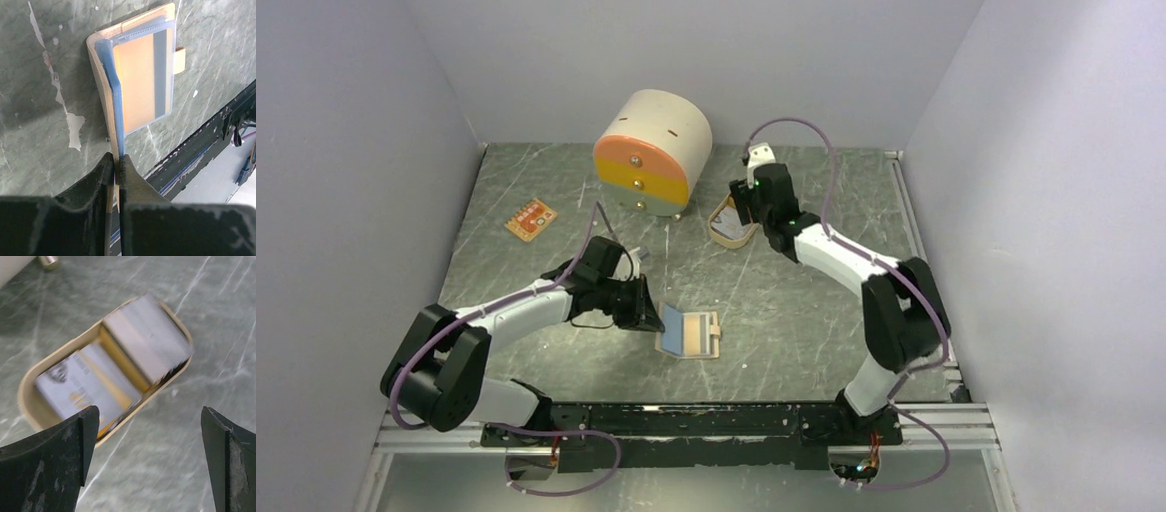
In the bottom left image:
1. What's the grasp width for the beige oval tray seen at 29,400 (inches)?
4.0 inches
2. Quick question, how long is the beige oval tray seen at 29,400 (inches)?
7.4 inches
